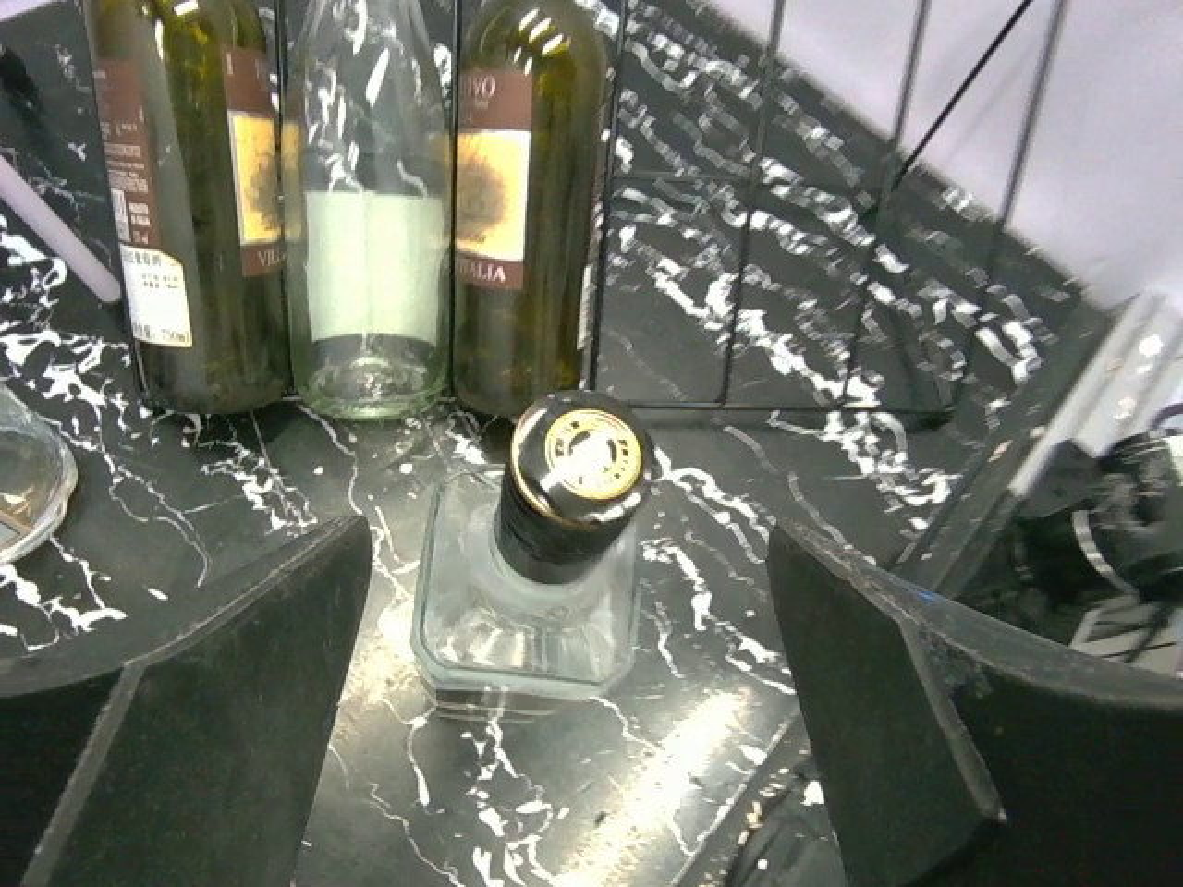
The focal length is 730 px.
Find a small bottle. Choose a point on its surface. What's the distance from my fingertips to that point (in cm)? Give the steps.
Where the fingertips would meet: at (568, 537), depth ≈ 14.9 cm
Small bottle: at (366, 148), depth ≈ 35.1 cm
Forward = object depth − fingertip depth = 35.1 − 14.9 = 20.2 cm
Right of the fingertips ≈ -10.1 cm
Down from the fingertips ≈ -16.5 cm
Straight-line distance = √(forward² + right² + down²) = √(20.2² + (-10.1)² + (-16.5)²) = 28.0 cm
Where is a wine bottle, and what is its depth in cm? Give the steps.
Location: (182, 72)
Edges: (115, 213), (276, 191)
Span in the image = √((276 − 115)² + (213 − 191)²) = 162 px
Physical span ≈ 7.2 cm
Distance from the camera = focal length × physical span ÷ span in the image = 730 × 7.2 ÷ 162 = 32.4 cm
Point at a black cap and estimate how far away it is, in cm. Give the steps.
Location: (577, 481)
Edges: (505, 474), (642, 502)
Span in the image = √((642 − 505)² + (502 − 474)²) = 140 px
Physical span ≈ 2.7 cm
Distance from the camera = focal length × physical span ÷ span in the image = 730 × 2.7 ÷ 140 = 14.1 cm
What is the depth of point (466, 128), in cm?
35.1
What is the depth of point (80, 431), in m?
0.398
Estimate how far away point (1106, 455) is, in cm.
39.2
